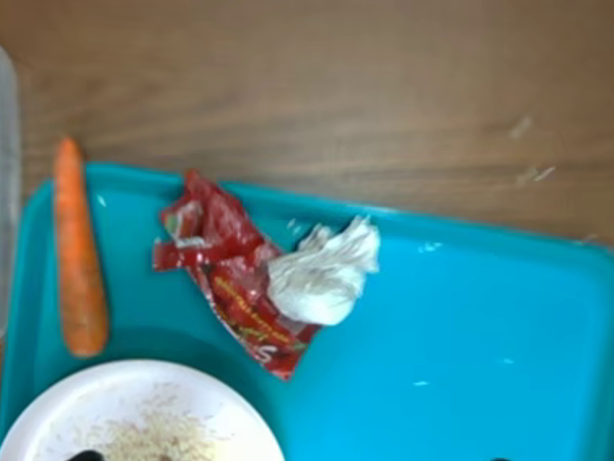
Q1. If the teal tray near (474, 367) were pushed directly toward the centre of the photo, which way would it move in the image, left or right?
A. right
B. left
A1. B.

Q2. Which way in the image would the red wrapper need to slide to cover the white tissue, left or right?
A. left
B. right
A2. B.

